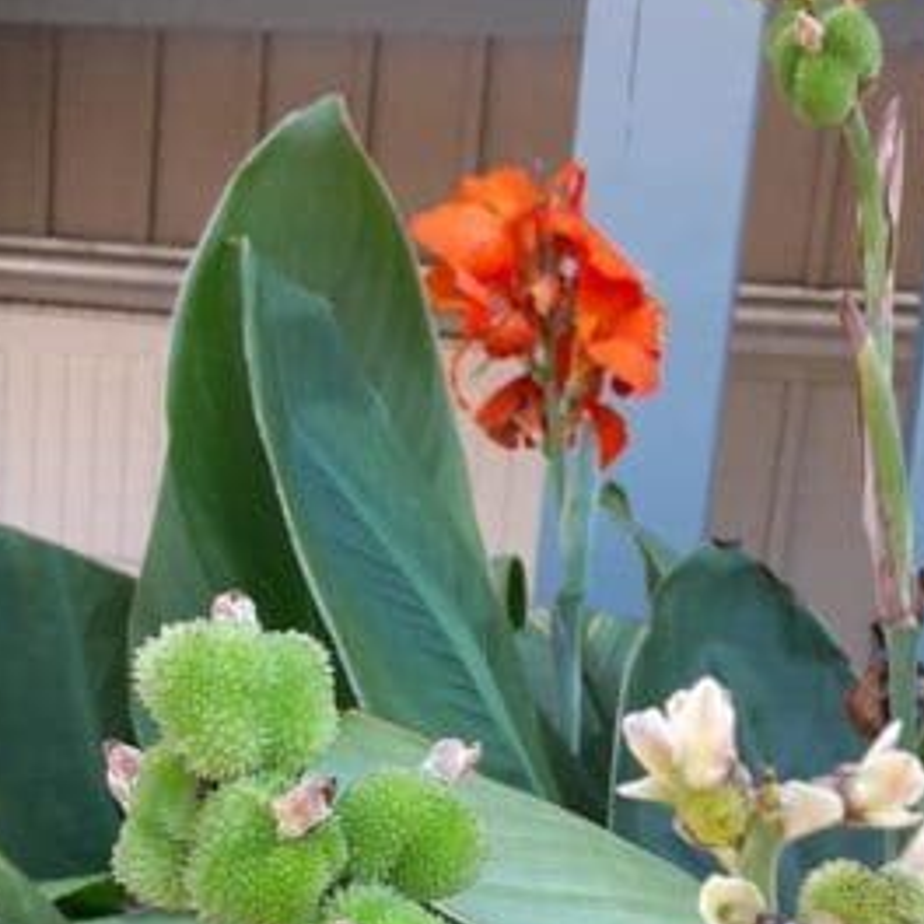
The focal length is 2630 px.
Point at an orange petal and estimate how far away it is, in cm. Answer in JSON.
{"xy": [467, 239], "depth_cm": 72.2}
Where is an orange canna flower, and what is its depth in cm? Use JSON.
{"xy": [540, 306], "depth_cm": 71.9}
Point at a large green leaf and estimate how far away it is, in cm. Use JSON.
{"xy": [383, 523], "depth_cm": 65.8}
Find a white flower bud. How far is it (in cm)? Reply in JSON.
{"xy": [684, 743], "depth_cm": 38.3}
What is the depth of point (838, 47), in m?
0.596
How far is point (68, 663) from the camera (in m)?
0.726
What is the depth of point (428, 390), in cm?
73.6
